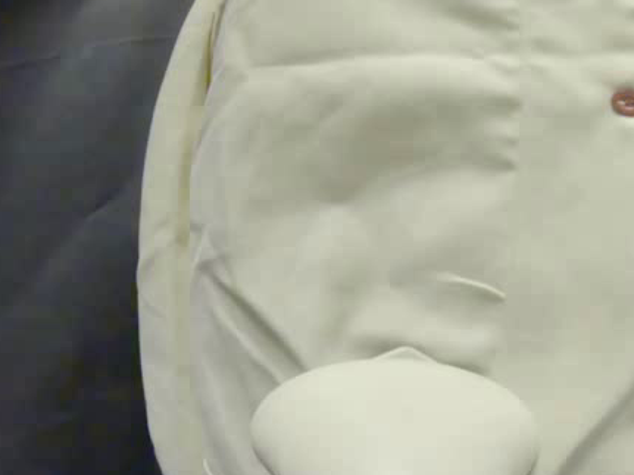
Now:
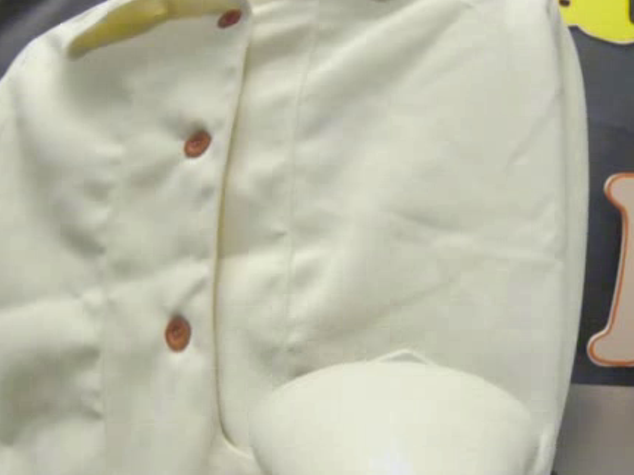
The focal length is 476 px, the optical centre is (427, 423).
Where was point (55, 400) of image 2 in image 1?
[441, 147]
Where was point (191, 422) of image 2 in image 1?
out of view
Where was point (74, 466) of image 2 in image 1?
[460, 230]
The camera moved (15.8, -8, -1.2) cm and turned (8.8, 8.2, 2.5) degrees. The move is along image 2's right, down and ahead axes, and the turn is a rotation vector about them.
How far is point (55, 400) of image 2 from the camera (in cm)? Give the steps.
Match in image 1: (441, 147)
Lens distortion: too large to triangulate
Depth by eye ≈ 17.3 cm
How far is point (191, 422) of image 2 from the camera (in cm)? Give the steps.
Match in image 1: out of view, so can't triangulate
Depth by eye ≈ 18.5 cm
